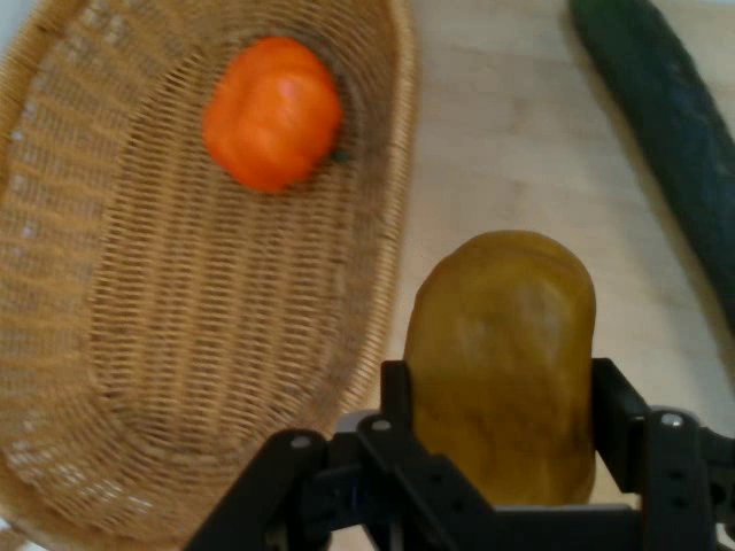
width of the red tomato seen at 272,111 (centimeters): 7
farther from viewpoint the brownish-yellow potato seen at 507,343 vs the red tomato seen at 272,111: red tomato
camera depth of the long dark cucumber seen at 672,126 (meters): 0.34
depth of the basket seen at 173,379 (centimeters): 41
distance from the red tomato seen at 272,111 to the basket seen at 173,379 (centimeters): 17
